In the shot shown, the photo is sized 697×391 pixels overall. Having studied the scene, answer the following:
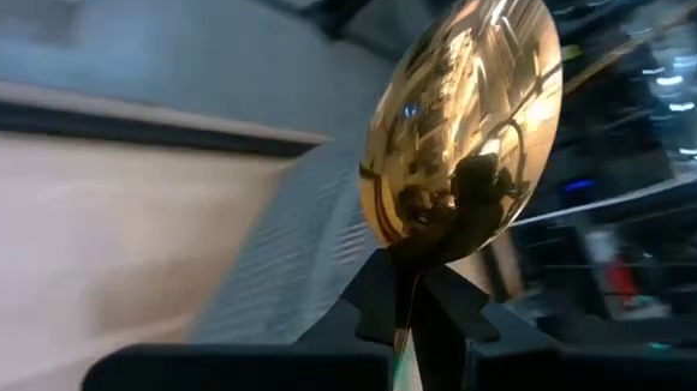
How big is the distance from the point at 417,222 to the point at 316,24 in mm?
2302

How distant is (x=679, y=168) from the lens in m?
2.827

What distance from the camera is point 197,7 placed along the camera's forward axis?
1.570 metres

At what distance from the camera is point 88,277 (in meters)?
0.275

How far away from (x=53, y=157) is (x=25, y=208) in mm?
41

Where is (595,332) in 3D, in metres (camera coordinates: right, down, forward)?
(0.414, 0.231, 0.635)

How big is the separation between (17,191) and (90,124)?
69 millimetres

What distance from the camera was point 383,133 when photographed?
8.8cm

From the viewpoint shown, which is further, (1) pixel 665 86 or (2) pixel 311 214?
(1) pixel 665 86

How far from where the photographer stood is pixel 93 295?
274 millimetres

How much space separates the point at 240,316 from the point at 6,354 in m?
0.146

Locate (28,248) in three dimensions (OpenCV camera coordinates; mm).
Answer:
(-209, 35, 256)

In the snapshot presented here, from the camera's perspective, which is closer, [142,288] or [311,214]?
[142,288]

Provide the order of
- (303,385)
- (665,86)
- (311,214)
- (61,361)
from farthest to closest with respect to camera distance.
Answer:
1. (665,86)
2. (311,214)
3. (61,361)
4. (303,385)

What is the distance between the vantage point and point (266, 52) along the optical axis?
1.790 m

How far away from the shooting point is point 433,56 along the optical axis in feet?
0.267

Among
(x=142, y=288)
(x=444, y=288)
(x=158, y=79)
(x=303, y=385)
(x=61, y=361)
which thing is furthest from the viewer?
(x=158, y=79)

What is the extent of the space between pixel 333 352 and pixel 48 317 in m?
0.298

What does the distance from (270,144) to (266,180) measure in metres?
0.043

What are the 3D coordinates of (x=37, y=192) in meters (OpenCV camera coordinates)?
(-0.213, -0.002, 0.270)

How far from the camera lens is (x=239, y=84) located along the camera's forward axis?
5.290ft

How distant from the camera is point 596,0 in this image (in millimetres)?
2875

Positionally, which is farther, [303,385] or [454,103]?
[454,103]
